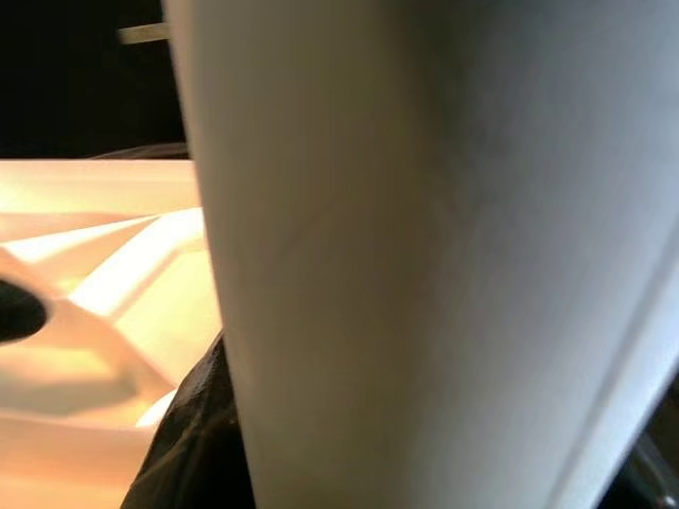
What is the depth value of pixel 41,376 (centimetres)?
17.9 cm or so.

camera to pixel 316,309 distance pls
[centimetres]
5.8 cm or so.

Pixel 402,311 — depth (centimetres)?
About 5.4 cm.

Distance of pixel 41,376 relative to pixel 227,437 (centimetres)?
It comes to 16.3 cm.

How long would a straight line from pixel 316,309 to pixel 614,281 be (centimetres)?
About 3.9 cm apart.

